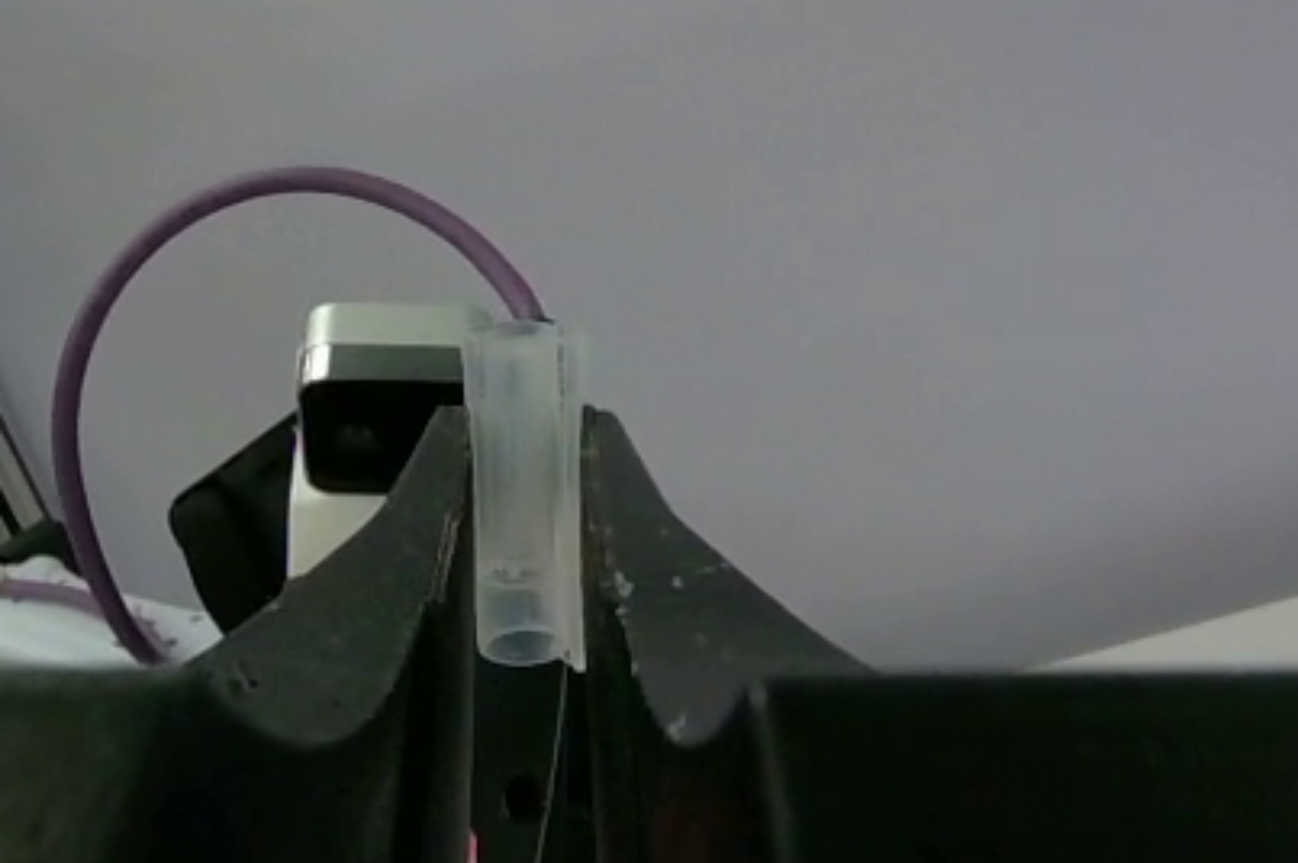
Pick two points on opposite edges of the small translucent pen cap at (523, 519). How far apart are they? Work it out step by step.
Real size ~ 4.0 cm
Endpoints: (523, 320), (523, 664)
Size in the image = 664 - 320 = 344 px
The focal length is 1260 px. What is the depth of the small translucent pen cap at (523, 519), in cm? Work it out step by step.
Distance from the camera = focal length * real size / size in the image = 1260 * 4.0 / 344 = 14.7 cm
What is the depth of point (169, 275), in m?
0.712
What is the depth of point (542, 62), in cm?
67.2
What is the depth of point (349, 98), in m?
0.681
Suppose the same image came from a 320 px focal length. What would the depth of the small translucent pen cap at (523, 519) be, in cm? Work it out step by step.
Distance from the camera = focal length * real size / size in the image = 320 * 4.0 / 344 = 3.7 cm
